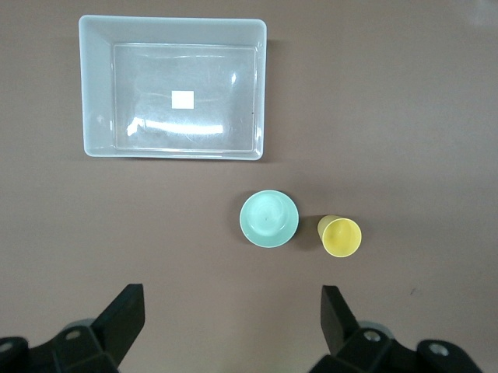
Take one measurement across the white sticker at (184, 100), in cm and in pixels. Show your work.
Real size: about 4.4 cm
Opposite edges: (172, 100), (193, 100)
Size in pixels = 193 - 172 = 21 px
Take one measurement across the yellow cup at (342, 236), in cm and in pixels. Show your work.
Real size: about 8.0 cm
Opposite edges: (320, 236), (361, 236)
Size in pixels = 361 - 320 = 41 px
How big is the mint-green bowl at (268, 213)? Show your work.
Real size: about 12.2 cm
Opposite edges: (240, 219), (298, 219)
Size in pixels = 298 - 240 = 58 px
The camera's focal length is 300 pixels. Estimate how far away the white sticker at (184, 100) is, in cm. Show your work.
Depth = focal length * real size / size in pixels = 300 * 4.4 / 21 = 62.9 cm
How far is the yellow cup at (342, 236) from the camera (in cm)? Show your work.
Depth = focal length * real size / size in pixels = 300 * 8.0 / 41 = 58.5 cm
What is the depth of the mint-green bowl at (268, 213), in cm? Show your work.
Depth = focal length * real size / size in pixels = 300 * 12.2 / 58 = 63.1 cm
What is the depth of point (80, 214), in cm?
65.1
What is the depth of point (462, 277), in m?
0.681
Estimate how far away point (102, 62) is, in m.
0.583
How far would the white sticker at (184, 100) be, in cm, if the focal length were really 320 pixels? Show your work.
Depth = focal length * real size / size in pixels = 320 * 4.4 / 21 = 67.0 cm
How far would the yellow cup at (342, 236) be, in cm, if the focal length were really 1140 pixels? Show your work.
Depth = focal length * real size / size in pixels = 1140 * 8.0 / 41 = 222.4 cm
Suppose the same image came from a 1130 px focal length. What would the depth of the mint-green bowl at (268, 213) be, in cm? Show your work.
Depth = focal length * real size / size in pixels = 1130 * 12.2 / 58 = 237.7 cm
